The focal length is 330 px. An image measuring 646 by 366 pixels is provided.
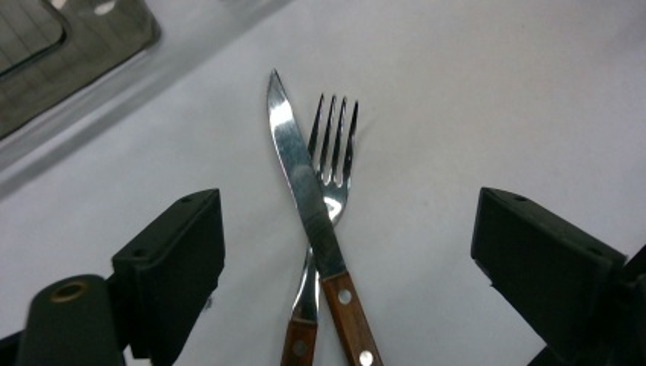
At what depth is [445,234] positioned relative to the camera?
166 millimetres

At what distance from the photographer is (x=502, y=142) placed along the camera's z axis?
0.581 feet

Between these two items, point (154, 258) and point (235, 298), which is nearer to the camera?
point (154, 258)

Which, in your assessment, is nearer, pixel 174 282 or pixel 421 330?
pixel 174 282

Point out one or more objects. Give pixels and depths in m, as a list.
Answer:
- riveted brown wooden handle [349,316]: 0.147 m

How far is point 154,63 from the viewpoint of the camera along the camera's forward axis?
17.5 centimetres

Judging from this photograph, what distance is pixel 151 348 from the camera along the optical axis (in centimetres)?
6.6

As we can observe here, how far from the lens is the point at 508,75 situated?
0.185 m

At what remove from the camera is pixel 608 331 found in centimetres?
6.3

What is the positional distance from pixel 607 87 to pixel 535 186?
0.076 meters

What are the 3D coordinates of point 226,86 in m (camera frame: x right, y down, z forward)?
(-0.051, -0.051, 0.175)

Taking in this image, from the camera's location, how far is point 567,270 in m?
0.067

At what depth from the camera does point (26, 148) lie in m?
0.162

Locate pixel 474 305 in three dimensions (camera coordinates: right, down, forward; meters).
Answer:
(0.074, 0.059, 0.160)

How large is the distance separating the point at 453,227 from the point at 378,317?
58 mm

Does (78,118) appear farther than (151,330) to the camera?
Yes

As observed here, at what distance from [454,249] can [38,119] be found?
218 millimetres

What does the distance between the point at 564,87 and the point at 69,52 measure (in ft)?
0.829
